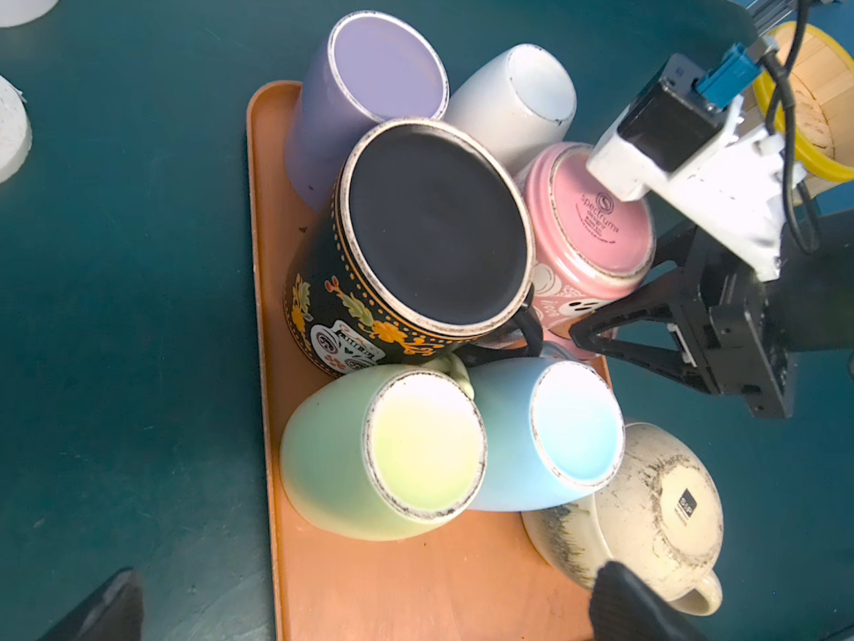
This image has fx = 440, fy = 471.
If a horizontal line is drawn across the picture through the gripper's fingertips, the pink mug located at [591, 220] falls above it.
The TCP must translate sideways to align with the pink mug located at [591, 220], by 11.9 cm right.
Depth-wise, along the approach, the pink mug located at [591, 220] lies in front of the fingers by 17.0 cm.
